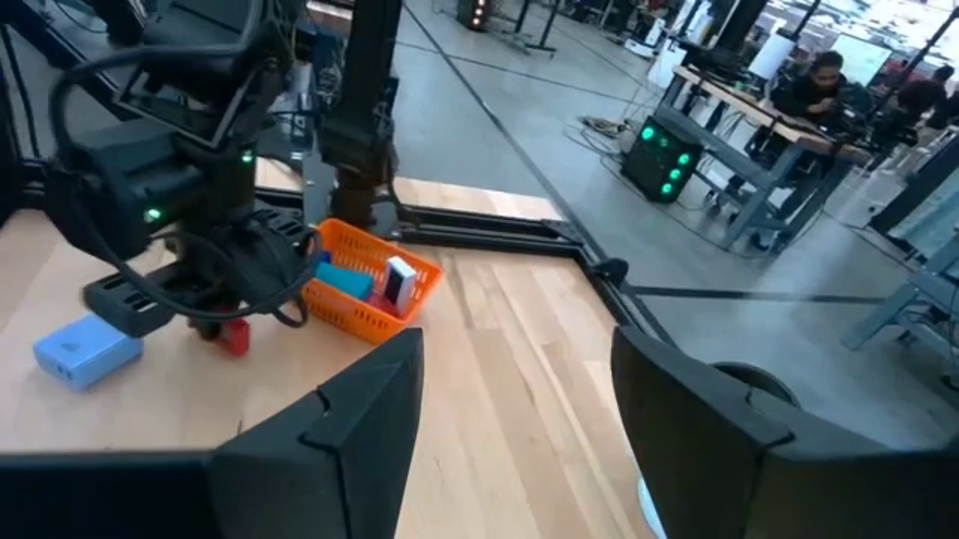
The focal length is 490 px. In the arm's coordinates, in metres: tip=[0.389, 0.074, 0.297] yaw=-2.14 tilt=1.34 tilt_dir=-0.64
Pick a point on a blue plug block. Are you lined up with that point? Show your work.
Blue plug block: pixel (87, 349)
Spot straight below the gripper: below the picture
Error right in the picture: about -0.251 m
Error up in the picture: about 0.196 m
Picture right, in the arm's axes = (cos(yaw), sin(yaw)) = (cos(-2.14), sin(-2.14)) = (-0.539, -0.842)
Picture up, in the arm's axes = (-sin(yaw), cos(yaw)) = (0.842, -0.539)
Move = error right * picture right + error up * picture up = -0.251 * (-0.539, -0.842) + 0.196 * (0.842, -0.539) = (0.300, 0.106) m
Goal = tip + move = (0.389, 0.074) + (0.300, 0.106) = (0.689, 0.180) m
Distance to move = sqrt(0.300^2 + 0.106^2) = 0.318 m
Lined up (within 0.02 m)? 0.318 >= 0.02, so no
